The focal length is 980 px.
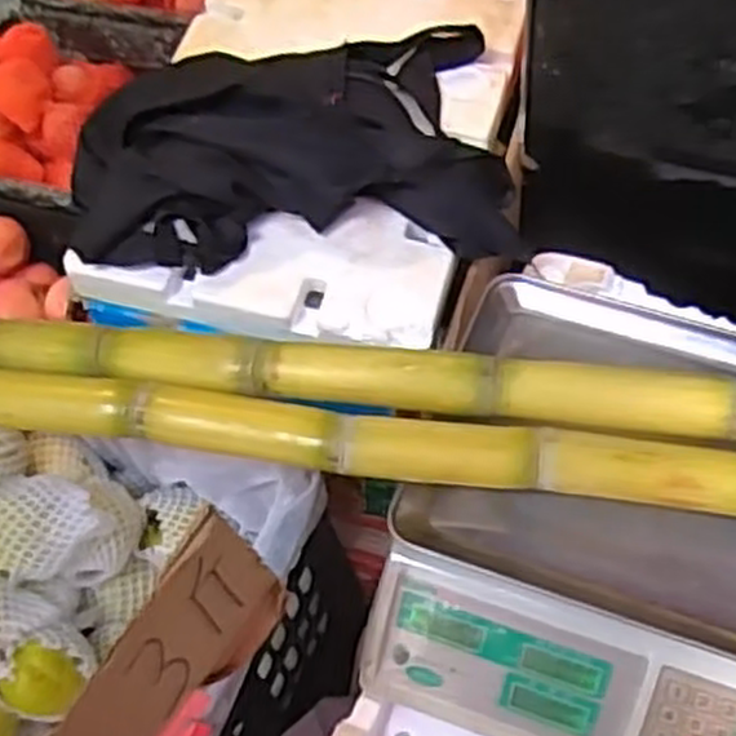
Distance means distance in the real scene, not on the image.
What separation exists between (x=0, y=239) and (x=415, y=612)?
2.802 feet

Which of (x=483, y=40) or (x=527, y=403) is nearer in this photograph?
(x=527, y=403)

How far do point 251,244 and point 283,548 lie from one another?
24.3 cm

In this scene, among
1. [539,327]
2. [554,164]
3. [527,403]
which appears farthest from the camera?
[554,164]

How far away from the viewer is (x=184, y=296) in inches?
31.23

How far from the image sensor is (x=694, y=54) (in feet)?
2.425

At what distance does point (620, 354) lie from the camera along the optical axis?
2.390ft

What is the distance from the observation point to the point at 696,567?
607 mm

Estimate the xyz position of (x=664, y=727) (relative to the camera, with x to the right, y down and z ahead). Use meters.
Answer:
(0.196, 0.238, 0.621)

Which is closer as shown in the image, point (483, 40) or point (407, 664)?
point (407, 664)

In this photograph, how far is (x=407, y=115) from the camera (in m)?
0.820

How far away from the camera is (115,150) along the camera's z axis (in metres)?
0.803

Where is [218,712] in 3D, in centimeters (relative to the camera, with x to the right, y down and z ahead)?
(-11.2, 25.9, 72.2)

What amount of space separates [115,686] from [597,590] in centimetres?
31.1

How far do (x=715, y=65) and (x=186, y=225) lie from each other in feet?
1.360

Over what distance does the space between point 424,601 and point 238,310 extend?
0.272m

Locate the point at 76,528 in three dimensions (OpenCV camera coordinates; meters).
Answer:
(-0.239, 0.133, 0.808)

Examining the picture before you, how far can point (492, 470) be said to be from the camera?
640 millimetres

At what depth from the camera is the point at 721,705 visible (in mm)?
607

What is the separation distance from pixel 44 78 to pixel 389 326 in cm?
88.7

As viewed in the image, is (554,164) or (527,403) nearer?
(527,403)

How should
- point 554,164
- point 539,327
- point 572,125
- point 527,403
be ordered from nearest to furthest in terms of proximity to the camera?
point 527,403
point 539,327
point 572,125
point 554,164

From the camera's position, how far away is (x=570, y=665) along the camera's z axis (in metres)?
0.644
